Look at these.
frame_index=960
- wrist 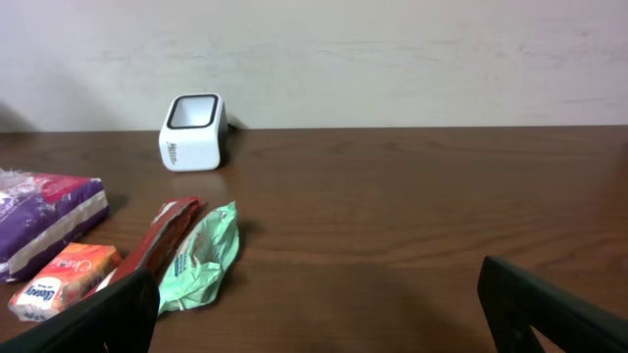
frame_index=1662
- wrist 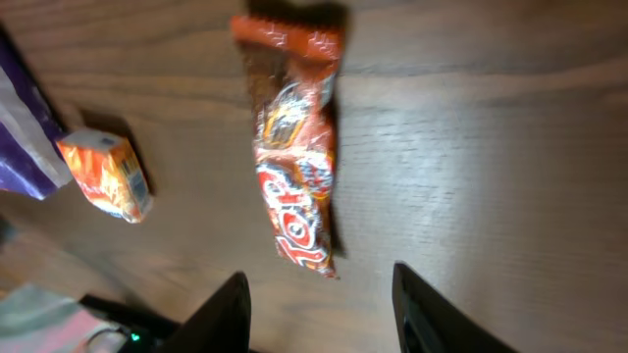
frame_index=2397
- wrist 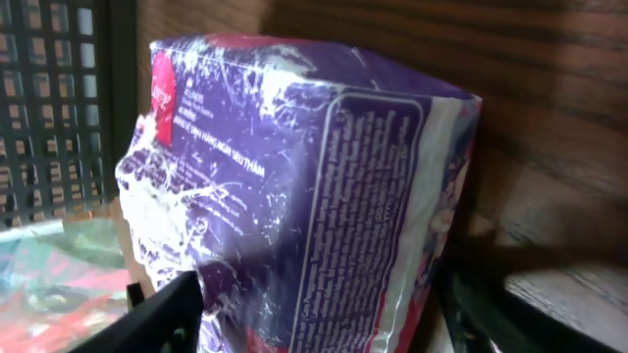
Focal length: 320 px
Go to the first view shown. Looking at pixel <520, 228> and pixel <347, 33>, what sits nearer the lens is pixel <520, 228>.
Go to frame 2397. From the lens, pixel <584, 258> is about 7cm away.
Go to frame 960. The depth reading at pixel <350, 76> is 55cm.
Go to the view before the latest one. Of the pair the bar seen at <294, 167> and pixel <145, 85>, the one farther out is pixel <145, 85>.
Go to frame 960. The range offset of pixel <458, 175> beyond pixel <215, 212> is 13cm.
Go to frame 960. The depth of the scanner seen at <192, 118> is 49cm.
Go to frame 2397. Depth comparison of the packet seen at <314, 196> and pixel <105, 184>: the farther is pixel <105, 184>.
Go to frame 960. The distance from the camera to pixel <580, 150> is 49cm.
